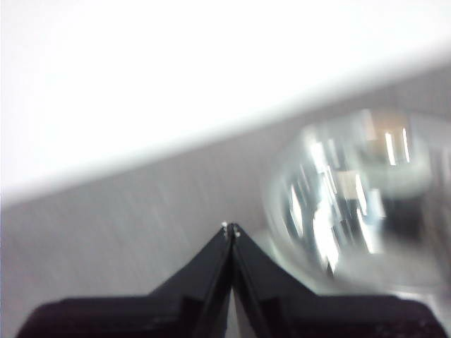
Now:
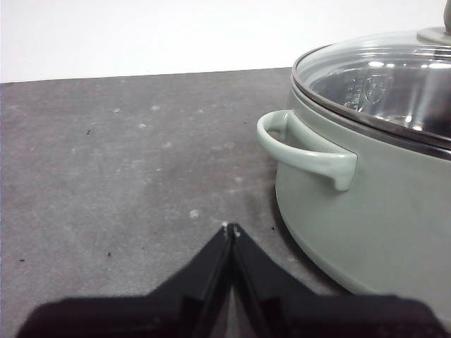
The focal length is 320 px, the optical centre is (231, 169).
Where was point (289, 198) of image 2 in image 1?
hidden
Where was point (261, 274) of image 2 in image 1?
on the gripper
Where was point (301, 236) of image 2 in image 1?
hidden
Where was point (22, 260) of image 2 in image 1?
out of view
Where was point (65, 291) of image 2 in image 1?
out of view
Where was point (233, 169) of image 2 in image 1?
hidden
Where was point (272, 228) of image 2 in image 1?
hidden
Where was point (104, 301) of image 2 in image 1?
on the gripper
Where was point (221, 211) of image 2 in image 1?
hidden
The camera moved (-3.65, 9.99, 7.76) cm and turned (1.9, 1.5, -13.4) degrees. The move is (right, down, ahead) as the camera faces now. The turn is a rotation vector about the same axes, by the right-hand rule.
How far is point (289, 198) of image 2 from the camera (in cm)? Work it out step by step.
Match in image 1: hidden, so can't triangulate
Depth by eye ≈ 23.0 cm
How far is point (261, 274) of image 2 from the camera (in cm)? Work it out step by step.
Match in image 1: it moves with the camera, so can't triangulate
Depth by eye ≈ 8.8 cm
